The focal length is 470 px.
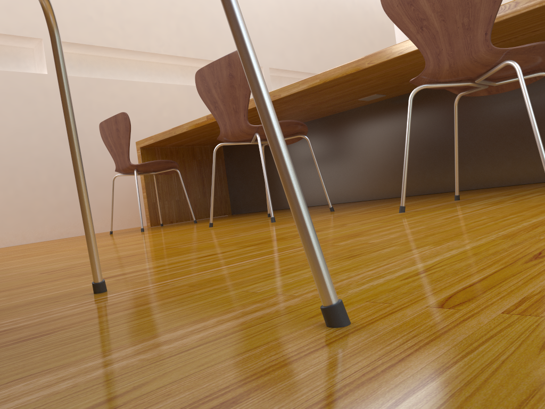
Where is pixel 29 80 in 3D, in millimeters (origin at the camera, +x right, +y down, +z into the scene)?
(-1738, -887, 3369)

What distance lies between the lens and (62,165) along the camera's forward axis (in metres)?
3.48

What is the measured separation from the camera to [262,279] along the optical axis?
22.2 inches

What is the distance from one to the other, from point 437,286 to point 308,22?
5.57 metres

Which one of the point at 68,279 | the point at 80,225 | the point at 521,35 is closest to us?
the point at 68,279

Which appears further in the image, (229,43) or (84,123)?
(229,43)

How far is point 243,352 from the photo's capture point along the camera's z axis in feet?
0.99

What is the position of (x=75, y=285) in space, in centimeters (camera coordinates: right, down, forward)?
(-31, 13, 74)

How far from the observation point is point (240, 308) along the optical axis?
16.9 inches

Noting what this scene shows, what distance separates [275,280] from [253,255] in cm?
27

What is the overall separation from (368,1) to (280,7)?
5.95 feet

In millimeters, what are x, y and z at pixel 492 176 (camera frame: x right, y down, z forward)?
(1064, -138, 2288)

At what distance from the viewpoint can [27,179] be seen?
331cm

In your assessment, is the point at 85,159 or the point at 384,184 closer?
the point at 384,184

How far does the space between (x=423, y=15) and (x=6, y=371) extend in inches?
51.7

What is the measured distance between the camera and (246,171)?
11.8ft

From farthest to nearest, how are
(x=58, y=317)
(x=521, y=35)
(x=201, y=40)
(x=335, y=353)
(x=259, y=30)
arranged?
(x=259, y=30) → (x=201, y=40) → (x=521, y=35) → (x=58, y=317) → (x=335, y=353)

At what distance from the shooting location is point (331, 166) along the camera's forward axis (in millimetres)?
2998

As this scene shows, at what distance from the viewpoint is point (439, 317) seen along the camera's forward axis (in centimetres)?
32

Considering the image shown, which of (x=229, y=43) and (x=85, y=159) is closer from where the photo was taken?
(x=85, y=159)

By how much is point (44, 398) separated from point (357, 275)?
330 millimetres

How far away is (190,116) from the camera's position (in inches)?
169

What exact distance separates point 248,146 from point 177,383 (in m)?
3.34
